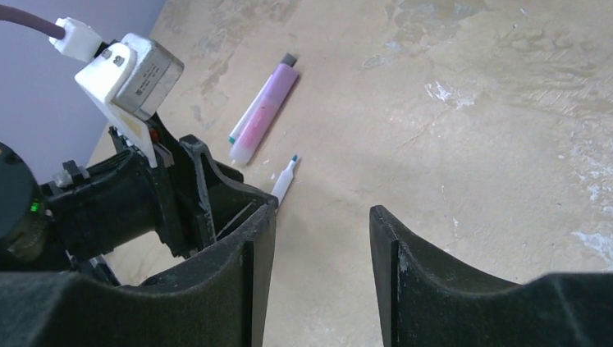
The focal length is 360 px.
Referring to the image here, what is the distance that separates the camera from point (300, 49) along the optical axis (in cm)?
40.5

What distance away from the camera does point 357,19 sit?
1.194ft

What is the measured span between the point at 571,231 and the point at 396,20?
0.234 m

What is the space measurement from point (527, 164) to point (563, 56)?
8.0 cm

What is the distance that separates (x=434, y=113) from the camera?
28.0 cm

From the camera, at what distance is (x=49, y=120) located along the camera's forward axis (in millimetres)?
668

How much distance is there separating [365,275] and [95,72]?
0.229m

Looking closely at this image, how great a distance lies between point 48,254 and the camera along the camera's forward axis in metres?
0.209

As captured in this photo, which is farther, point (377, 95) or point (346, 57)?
point (346, 57)

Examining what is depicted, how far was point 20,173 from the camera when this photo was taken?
0.161 meters

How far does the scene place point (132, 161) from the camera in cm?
24.1

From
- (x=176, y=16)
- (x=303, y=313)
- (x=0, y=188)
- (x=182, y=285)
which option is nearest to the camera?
(x=182, y=285)

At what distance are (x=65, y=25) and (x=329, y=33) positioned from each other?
0.250m

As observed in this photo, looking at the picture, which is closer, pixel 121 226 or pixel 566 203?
pixel 566 203

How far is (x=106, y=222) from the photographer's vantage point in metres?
0.231

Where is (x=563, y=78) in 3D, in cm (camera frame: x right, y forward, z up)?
(17.4, 22.8, 6.4)

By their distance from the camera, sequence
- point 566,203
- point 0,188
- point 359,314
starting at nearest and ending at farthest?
point 0,188, point 566,203, point 359,314

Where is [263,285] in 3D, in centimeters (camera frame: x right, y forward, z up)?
(-1.4, 11.7, -3.7)

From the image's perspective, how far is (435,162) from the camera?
0.268 m

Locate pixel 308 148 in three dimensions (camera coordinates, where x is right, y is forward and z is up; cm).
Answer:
(0.3, 35.3, 2.5)

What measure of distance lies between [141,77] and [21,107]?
23.41 inches

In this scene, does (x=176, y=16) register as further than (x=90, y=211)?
Yes

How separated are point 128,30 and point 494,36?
26.80 inches
